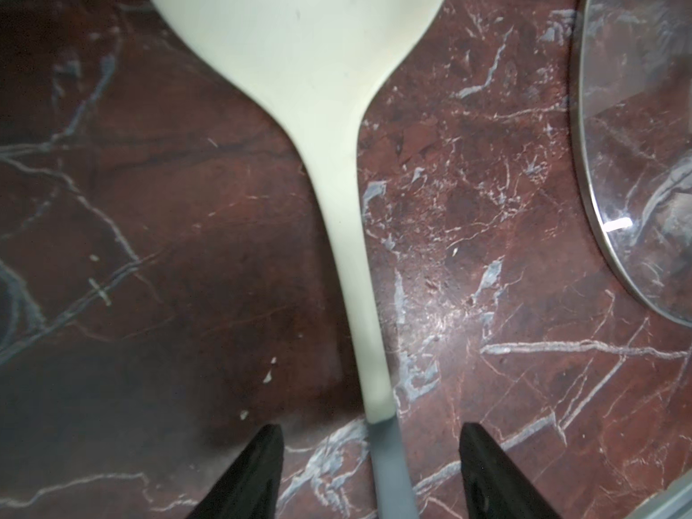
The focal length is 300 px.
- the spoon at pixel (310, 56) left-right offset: 0.7 inches left.
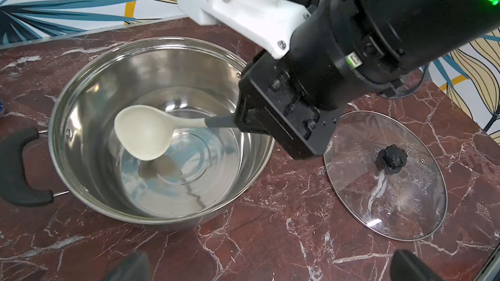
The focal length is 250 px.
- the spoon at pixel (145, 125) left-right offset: 6.8 inches left.
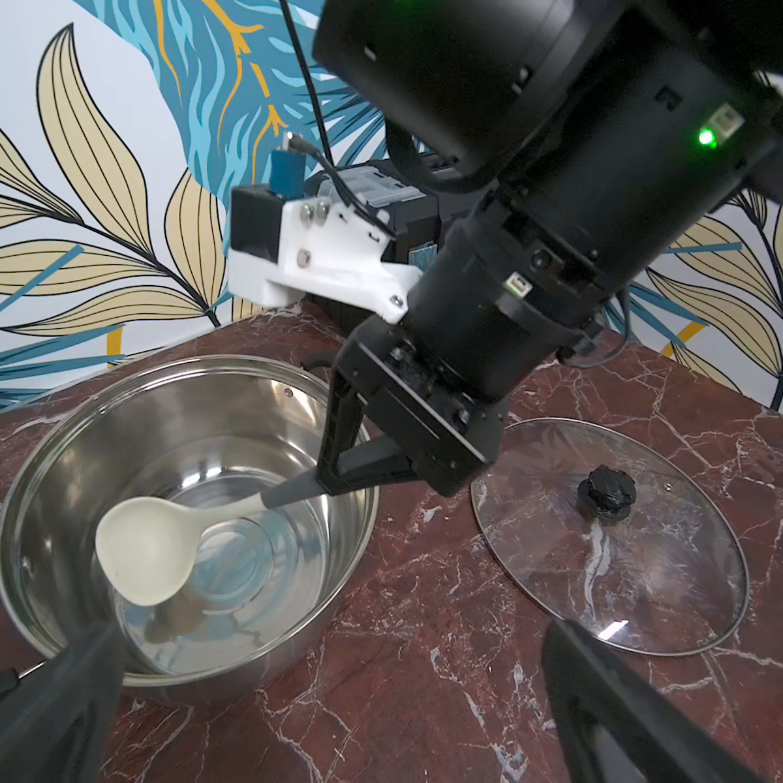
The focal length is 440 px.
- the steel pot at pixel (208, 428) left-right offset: 4.8 inches left.
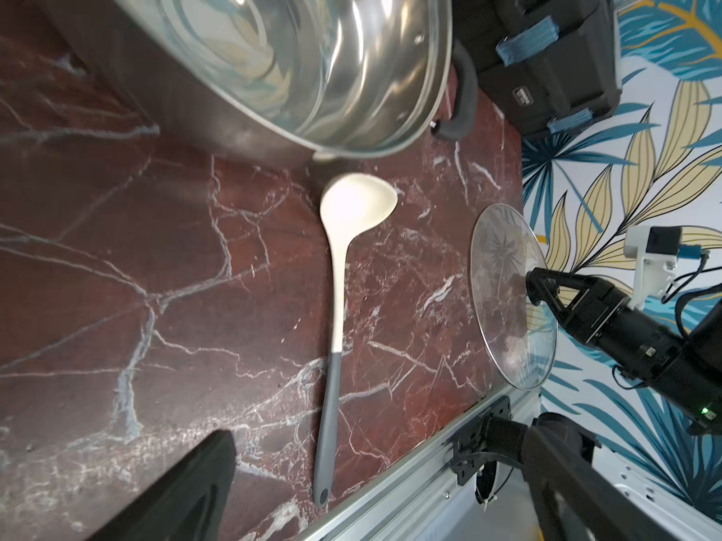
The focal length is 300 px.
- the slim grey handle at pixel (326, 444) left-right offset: 1.9 inches left.
